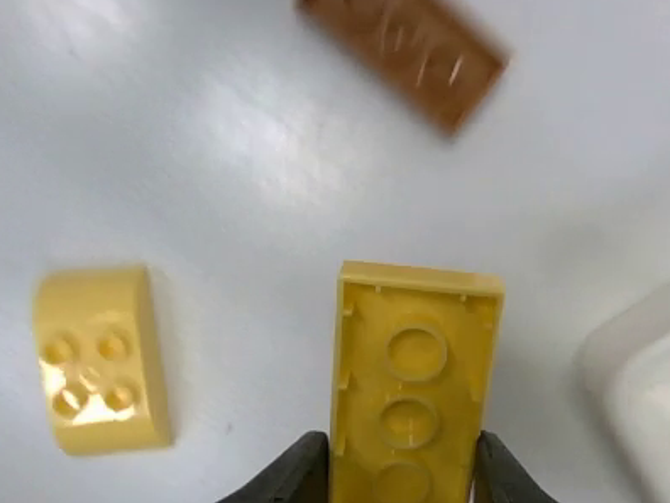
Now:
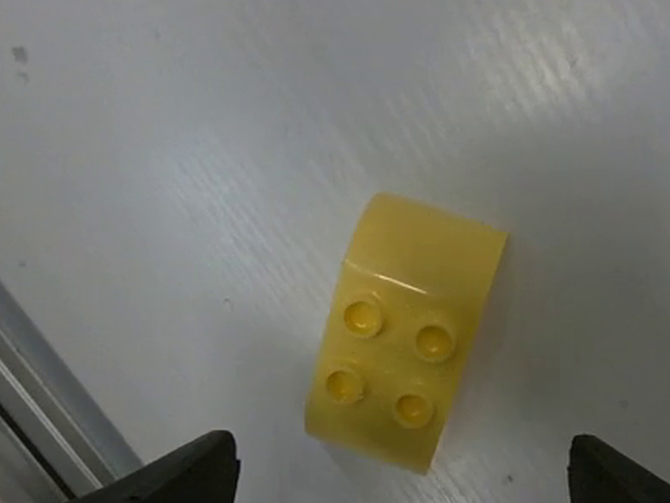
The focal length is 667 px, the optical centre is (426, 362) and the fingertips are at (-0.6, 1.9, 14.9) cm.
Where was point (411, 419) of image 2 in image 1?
[124, 405]
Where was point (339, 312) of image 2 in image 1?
[43, 356]
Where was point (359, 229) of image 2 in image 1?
[34, 298]
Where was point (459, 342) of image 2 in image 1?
[130, 340]
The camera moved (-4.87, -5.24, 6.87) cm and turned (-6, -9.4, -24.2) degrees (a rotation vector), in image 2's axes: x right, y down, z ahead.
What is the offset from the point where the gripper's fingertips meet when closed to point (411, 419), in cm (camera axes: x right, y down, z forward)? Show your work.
Same point in image 1: (124, 405)
Lens distortion: small
With the camera's turn undone = (124, 405) rotated by (6, 9.4, 24.2) degrees = (266, 237)
Shift in y = 237 − 419 = -182 px
Pixels from centre = 237 − 362 = -125 px
Depth = (focal length × move down − pixels from centre × move ahead) ÷ shift = (667 × (-5.24) − (-125) × 6.87) ÷ (-182) = (-3495.08 − (-858.75)) ÷ (-182) = -2636.33 ÷ (-182) = 14.5 cm
Right of the camera = (x − centre x) × depth ÷ focal length = (411 − 426) × 14.5 ÷ 667 = -0.3 cm
Down from the camera = (y − centre y) × depth ÷ focal length = (419 − 362) × 14.5 ÷ 667 = 1.2 cm
Offset = (right, down, depth) − fingertips = (-0.3, 1.2, 14.5) − (-0.6, 1.9, 14.9) = (0.3, -0.7, -0.4) cm
Between the fingers? yes
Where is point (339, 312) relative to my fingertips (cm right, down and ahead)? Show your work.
Same point in image 1: (43, 356)
Lens distortion: small
With the camera's turn undone = (43, 356) rotated by (6, 9.4, 24.2) degrees = (216, 164)
Shift in y = 164 − 312 = -148 px
Pixels from centre = 164 − 362 = -198 px
Depth = (focal length × move down − pixels from centre × move ahead) ÷ shift = (667 × (-5.24) − (-198) × 6.87) ÷ (-148) = (-3495.08 − (-1360.26)) ÷ (-148) = -2134.82 ÷ (-148) = 14.4 cm
Right of the camera = (x − centre x) × depth ÷ focal length = (339 − 426) × 14.4 ÷ 667 = -1.9 cm
Down from the camera = (y − centre y) × depth ÷ focal length = (312 − 362) × 14.4 ÷ 667 = -1.1 cm
Offset = (right, down, depth) − fingertips = (-1.9, -1.1, 14.4) − (-0.6, 1.9, 14.9) = (-1.3, -3.0, -0.5) cm
Between the fingers? no
